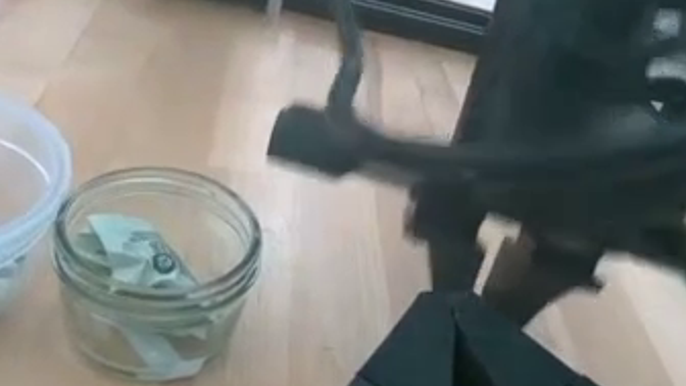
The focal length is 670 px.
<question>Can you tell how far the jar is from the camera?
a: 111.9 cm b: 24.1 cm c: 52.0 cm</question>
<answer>b: 24.1 cm</answer>
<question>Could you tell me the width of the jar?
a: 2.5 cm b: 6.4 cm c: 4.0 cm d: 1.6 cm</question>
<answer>b: 6.4 cm</answer>
